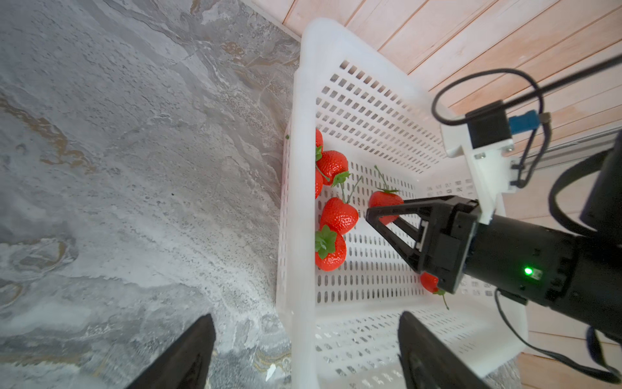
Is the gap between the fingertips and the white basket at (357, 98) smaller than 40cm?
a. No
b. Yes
b. Yes
